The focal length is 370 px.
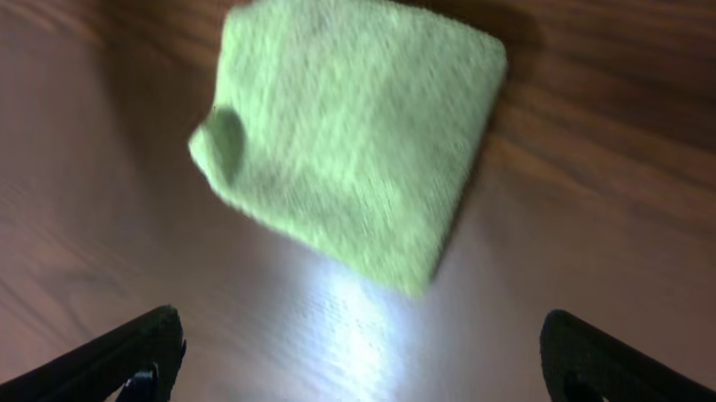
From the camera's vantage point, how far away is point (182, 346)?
0.10 m

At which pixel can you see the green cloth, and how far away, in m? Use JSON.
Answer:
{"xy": [349, 145], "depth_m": 0.175}

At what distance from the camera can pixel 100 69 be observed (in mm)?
290

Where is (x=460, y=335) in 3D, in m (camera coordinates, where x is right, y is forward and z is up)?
(0.057, 0.206, -0.075)

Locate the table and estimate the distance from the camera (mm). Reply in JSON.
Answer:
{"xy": [612, 168], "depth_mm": 174}

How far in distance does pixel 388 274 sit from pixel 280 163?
0.08m

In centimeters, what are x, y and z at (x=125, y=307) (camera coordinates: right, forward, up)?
(-19.0, 30.1, -8.8)

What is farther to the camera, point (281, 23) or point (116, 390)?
point (281, 23)

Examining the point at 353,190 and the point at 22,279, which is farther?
the point at 22,279

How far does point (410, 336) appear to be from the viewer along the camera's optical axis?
216mm

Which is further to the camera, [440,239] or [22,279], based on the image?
[22,279]

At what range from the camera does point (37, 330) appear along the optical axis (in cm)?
34.6

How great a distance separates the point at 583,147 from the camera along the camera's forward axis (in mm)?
178

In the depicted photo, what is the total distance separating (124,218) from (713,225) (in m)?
0.37

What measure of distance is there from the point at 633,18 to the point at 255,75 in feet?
0.59

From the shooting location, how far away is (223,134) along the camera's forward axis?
0.20 metres

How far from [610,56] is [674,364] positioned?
147mm

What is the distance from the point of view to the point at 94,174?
0.988ft

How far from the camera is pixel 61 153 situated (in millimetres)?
314
